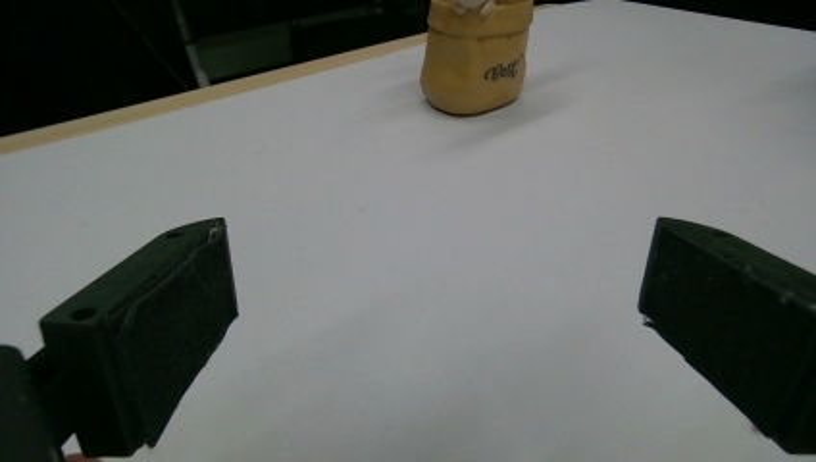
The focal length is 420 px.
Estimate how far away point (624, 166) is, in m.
0.269
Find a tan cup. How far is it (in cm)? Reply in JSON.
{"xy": [476, 58], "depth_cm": 30.1}
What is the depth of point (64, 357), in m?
0.057
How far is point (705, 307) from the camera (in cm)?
7.9
